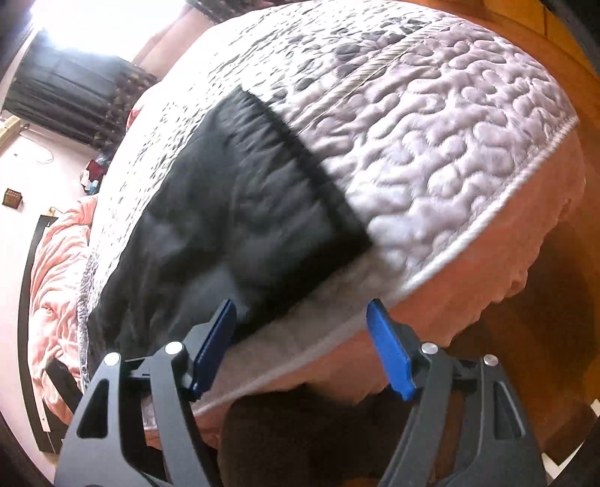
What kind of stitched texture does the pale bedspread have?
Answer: Quilted, with wavy, puffy shapes
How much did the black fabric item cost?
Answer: The photo can't tell us what the black fabric item cost.
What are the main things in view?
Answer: Bed, pale bedspread, folded black fabric, pink bedding, dark curtain, gripper
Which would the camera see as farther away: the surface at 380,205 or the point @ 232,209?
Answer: point @ 232,209
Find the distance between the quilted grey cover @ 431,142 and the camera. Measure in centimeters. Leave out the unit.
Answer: 11.8
